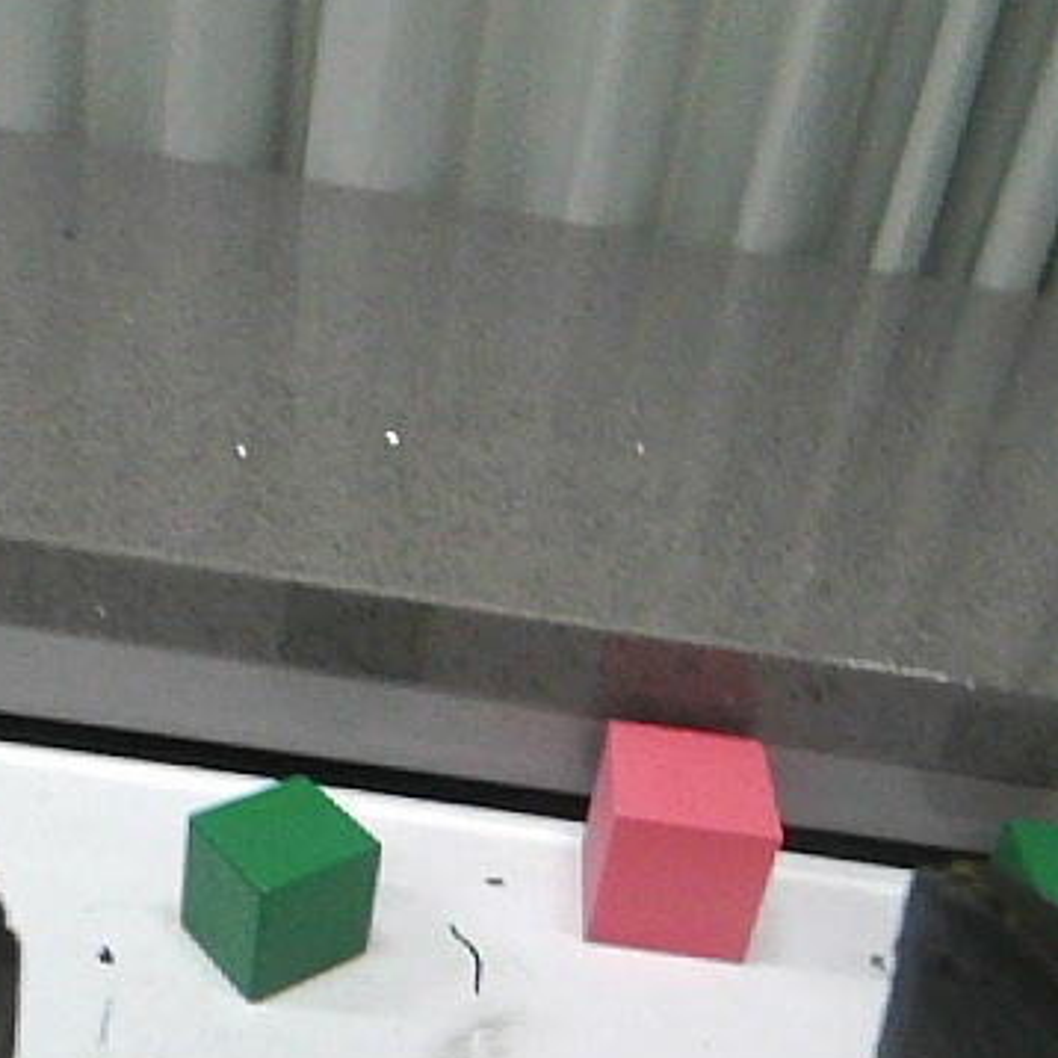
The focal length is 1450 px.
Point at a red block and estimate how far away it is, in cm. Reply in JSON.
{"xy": [687, 820], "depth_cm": 50.6}
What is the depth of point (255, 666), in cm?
56.9
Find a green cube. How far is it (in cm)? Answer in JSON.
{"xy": [279, 867], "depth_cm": 47.1}
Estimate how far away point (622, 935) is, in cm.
53.0
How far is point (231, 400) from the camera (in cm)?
69.0
